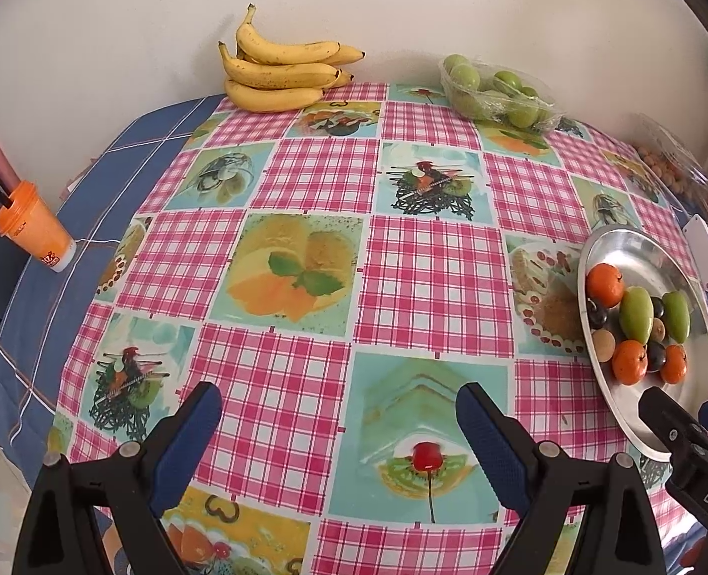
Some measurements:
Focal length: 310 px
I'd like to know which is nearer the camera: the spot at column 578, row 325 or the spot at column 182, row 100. spot at column 578, row 325
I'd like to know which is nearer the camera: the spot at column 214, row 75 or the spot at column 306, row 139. spot at column 306, row 139
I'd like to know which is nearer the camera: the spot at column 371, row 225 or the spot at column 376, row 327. spot at column 376, row 327
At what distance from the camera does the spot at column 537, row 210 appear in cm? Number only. 28
